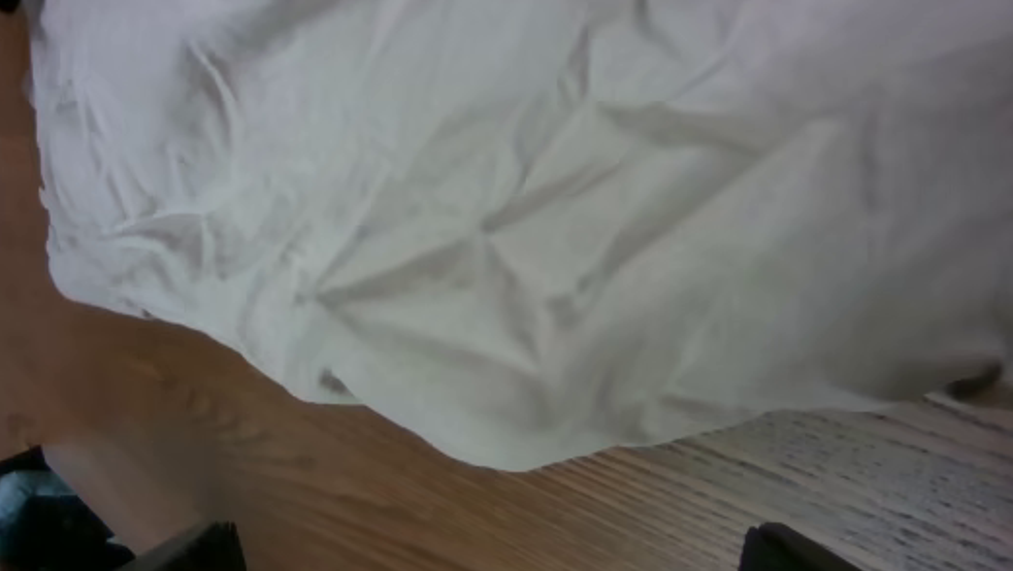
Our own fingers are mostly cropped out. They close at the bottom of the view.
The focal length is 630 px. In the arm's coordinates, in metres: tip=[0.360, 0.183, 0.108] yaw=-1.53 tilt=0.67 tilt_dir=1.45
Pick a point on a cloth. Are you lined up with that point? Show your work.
Cloth: at (575, 216)
Going straight down, the gripper lands at: (741, 343)
Error right in the picture ≈ -0.053 m
Error up in the picture ≈ 0.031 m
Picture right, in the arm's axes = (cos(yaw), sin(yaw)) = (cos(-1.53), sin(-1.53)) = (0.041, -0.999)
Picture up, in the arm's axes = (-sin(yaw), cos(yaw)) = (0.999, 0.041)
Move = error right × picture right + error up × picture up = -0.053 × (0.041, -0.999) + 0.031 × (0.999, 0.041) = (0.029, 0.054) m
New position = tip + move = (0.360, 0.183) + (0.029, 0.054) = (0.389, 0.237) m
Length of the move = √(0.029² + 0.054²) = 0.061 m
Lined up (within 0.02 m)? 0.061 ≥ 0.02, so no
